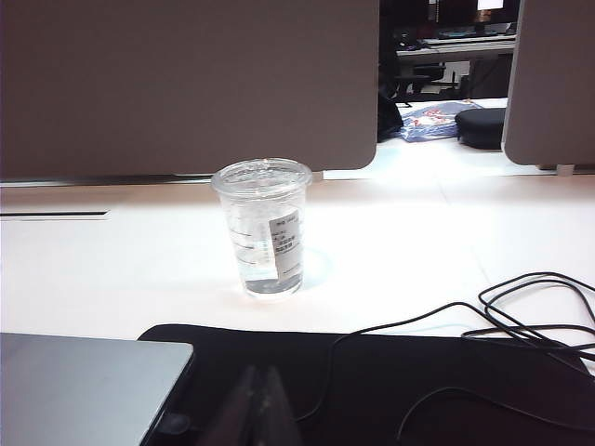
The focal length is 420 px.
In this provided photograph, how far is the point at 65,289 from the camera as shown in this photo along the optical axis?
470 mm

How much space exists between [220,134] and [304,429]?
54.1cm

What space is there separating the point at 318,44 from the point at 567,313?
18.91 inches

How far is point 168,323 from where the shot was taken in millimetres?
402

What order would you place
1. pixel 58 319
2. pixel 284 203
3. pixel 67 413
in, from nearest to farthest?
pixel 67 413
pixel 284 203
pixel 58 319

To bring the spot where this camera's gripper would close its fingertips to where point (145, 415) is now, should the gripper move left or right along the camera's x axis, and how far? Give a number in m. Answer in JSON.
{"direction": "left", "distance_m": 0.093}

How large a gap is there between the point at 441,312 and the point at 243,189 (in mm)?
214

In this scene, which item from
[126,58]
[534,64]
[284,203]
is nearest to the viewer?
[284,203]

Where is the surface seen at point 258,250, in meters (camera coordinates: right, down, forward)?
(-0.042, 0.027, 0.399)

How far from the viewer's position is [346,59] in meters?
0.640

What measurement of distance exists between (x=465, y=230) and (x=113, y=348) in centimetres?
42.0

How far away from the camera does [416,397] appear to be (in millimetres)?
297

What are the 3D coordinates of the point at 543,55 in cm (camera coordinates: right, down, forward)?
(34.9, -24.1, 61.5)

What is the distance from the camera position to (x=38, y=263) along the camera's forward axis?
1.738ft

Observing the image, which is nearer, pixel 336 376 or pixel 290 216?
pixel 336 376

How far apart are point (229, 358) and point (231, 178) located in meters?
0.160

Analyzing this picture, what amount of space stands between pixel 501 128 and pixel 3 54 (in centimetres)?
89.7

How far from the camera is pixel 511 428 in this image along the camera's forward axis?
10.63 inches

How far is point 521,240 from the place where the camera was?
1.668 feet

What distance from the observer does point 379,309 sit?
40.2 cm

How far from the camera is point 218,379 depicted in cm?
32.1

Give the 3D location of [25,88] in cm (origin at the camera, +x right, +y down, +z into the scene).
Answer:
(-46.4, -22.3, 71.0)

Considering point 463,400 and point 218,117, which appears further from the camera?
point 218,117

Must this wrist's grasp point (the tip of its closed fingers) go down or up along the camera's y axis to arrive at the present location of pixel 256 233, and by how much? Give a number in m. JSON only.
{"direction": "up", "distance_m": 0.026}

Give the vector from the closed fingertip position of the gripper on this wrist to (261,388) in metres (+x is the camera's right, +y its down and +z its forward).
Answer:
(-0.021, 0.085, 0.214)

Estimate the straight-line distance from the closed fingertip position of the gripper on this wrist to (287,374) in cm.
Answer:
23.9

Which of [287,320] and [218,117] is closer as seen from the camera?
[287,320]
